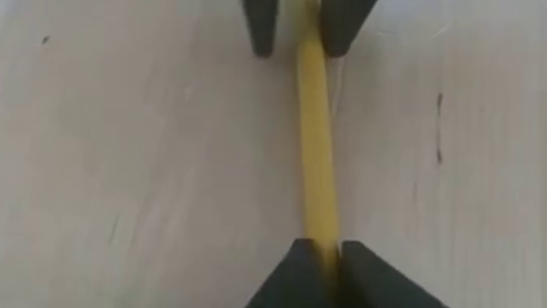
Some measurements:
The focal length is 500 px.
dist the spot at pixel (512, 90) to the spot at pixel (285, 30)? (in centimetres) Looks like 5.4 cm.
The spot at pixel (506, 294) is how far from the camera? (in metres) About 0.097 m.
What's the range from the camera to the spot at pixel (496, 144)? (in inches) It's roughly 4.3 in from the lens.
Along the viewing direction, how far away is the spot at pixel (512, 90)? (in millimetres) About 117 mm.
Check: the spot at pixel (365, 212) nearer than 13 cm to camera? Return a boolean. True
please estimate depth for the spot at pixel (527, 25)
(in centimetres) 12.5 cm, roughly.
